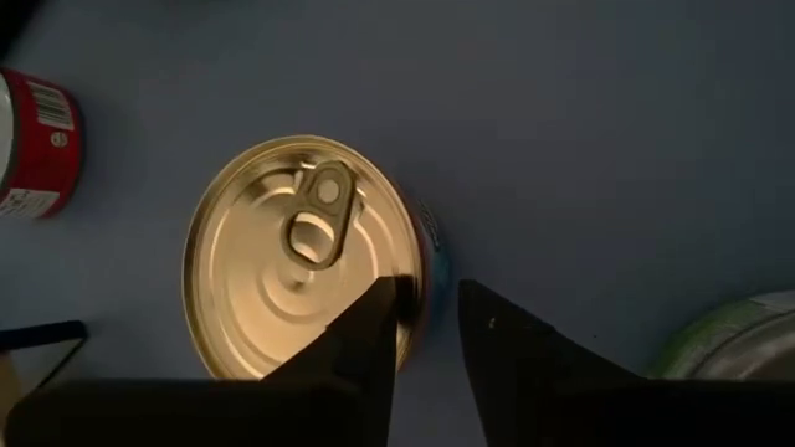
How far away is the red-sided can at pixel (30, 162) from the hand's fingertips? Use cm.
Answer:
22.4 cm
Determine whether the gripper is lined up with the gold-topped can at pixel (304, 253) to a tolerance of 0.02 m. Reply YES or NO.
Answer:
NO
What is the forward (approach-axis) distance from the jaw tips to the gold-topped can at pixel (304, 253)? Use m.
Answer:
0.006 m
